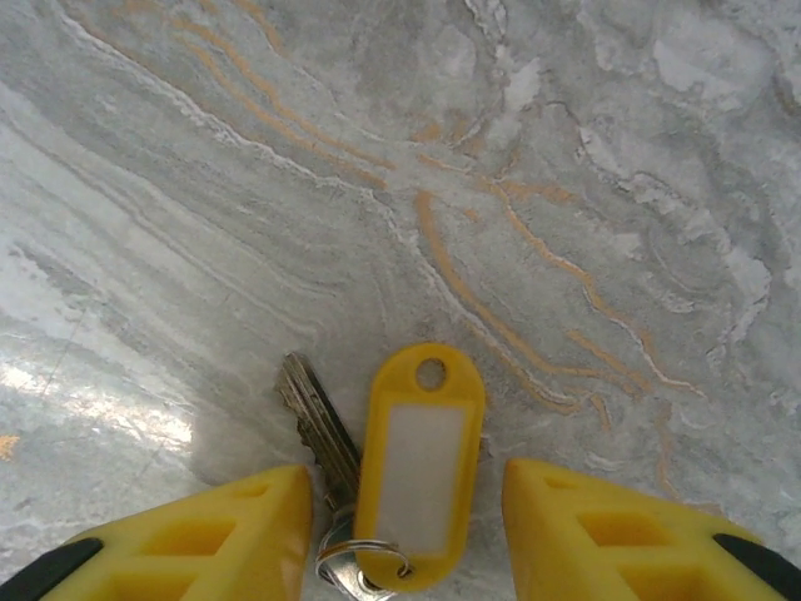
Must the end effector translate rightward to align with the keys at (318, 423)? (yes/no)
No.
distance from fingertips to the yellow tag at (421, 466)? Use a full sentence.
The yellow tag at (421, 466) lies roughly 0.5 cm from the fingertips.
